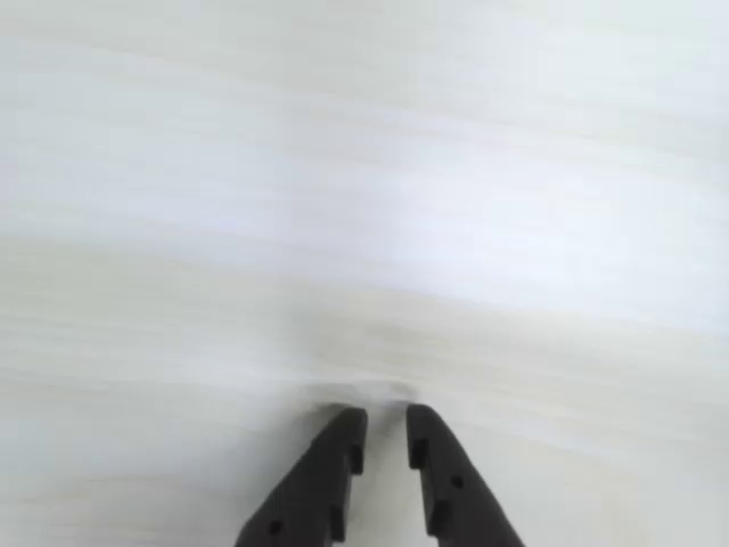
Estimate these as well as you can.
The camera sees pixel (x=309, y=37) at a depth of 122 millimetres.
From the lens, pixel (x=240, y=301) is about 122 millimetres away.
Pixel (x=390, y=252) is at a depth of 123 millimetres.
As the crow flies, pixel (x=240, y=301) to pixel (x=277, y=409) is 36 millimetres.
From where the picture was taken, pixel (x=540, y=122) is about 124 millimetres away.
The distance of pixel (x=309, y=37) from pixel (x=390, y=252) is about 70 millimetres.
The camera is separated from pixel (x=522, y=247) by 125 millimetres.
